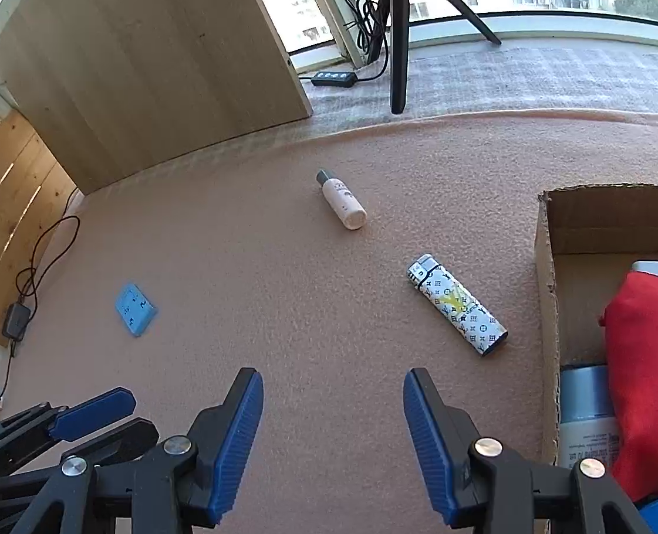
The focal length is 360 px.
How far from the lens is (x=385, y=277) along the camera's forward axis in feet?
0.87

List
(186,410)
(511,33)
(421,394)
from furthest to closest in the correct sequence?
(511,33) → (186,410) → (421,394)

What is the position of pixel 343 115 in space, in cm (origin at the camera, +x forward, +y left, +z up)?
(39.3, -1.7, 17.5)

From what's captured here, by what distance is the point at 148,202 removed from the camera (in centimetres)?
48.1

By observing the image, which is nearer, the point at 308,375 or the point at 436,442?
the point at 436,442

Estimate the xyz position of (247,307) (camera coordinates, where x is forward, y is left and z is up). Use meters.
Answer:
(0.302, 0.069, -0.034)

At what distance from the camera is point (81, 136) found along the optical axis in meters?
0.51

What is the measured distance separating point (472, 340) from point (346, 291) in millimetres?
102

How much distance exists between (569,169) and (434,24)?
30.8 centimetres

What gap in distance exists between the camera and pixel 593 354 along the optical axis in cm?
17.2

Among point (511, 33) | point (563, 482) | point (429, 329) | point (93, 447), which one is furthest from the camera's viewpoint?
point (511, 33)

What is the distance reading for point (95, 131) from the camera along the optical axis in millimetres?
497

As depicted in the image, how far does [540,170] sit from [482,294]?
0.414ft

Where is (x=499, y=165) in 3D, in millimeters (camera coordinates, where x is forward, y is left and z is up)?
(275, -144, 88)

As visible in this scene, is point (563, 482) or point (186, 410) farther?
point (186, 410)

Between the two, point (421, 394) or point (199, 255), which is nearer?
point (421, 394)

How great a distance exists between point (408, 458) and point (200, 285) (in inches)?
9.76

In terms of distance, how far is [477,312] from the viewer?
213 mm

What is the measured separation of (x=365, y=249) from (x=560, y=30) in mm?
414

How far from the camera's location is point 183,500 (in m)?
0.06

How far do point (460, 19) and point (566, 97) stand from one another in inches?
8.20

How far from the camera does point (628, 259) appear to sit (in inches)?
7.34

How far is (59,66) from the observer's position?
0.39m
